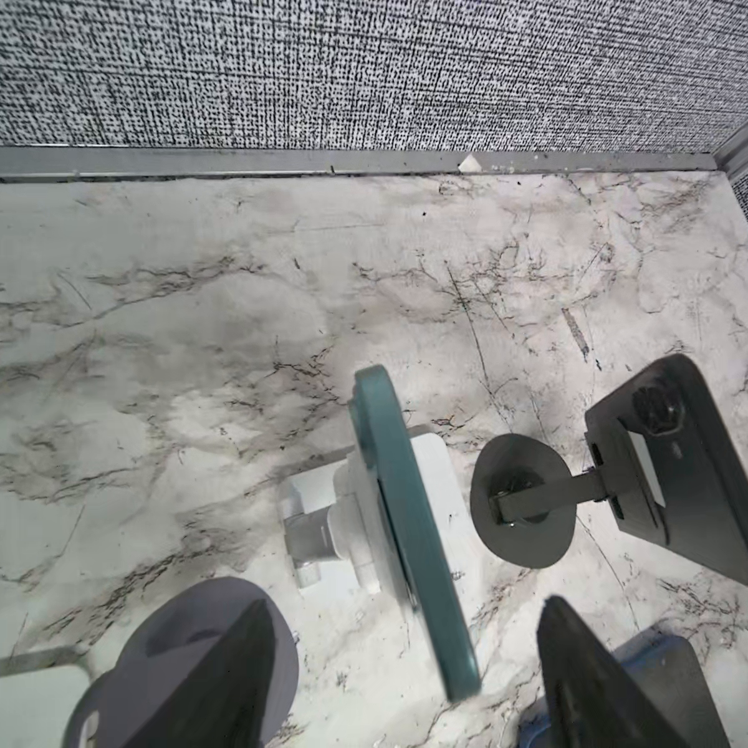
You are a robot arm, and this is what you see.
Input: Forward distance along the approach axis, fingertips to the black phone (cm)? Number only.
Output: 6.0
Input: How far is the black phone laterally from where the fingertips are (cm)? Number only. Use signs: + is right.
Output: 10.7
